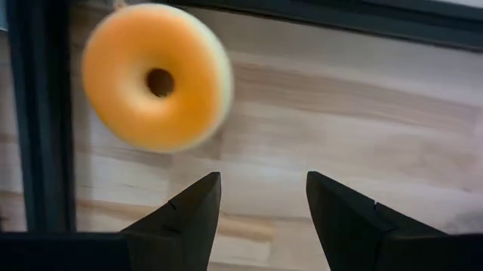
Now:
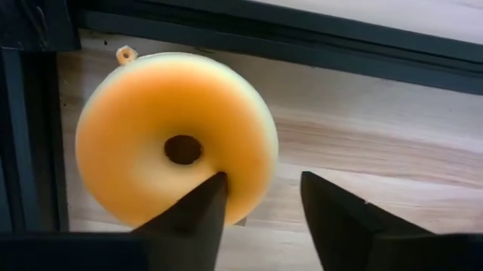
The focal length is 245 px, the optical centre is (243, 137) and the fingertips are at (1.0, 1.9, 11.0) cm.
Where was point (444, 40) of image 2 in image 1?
out of view
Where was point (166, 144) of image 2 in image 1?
[148, 74]
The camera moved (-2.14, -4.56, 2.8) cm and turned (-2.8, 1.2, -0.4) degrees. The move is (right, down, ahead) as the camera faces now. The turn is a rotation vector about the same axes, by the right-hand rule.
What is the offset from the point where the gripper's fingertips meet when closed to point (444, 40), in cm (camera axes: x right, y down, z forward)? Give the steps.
In image 1: out of view, so can't triangulate
Depth ≈ 9.5 cm
Right of the camera = (x - centre x) * depth / focal length = (444 - 243) * 9.5 / 245 = 7.8 cm
Down from the camera = (y - centre y) * depth / focal length = (40 - 137) * 9.5 / 245 = -3.8 cm
From the fingertips = (right, down, depth) - fingertips = (7.8, -3.8, 9.5) - (1.0, 1.9, 11.0) = (6.8, -5.7, -1.5) cm
Would closing now pinch that exact spot? no
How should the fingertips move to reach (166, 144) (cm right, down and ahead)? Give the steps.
In image 1: (148, 74)
Lens distortion: small
With the camera's turn undone = (148, 74) rotated by (2.8, -1.2, 0.4) degrees = (141, 60)
Shift in y = 60 - 144 = -84 px
Pixels from centre = 60 - 137 = -77 px
Depth = (focal length * move down - pixels from centre * move ahead) / shift = (245 * (-4.56) - (-77) * 2.8) / (-84) = (-1117.2 - (-215.6)) / (-84) = -901.6 / (-84) = 10.7 cm
Right of the camera = (x - centre x) * depth / focal length = (166 - 243) * 10.7 / 245 = -3.4 cm
Down from the camera = (y - centre y) * depth / focal length = (144 - 137) * 10.7 / 245 = 0.3 cm
From the fingertips = (right, down, depth) - fingertips = (-3.4, 0.3, 10.7) - (1.0, 1.9, 11.0) = (-4.4, -1.6, -0.3) cm
Would closing now pinch that exact spot? maybe
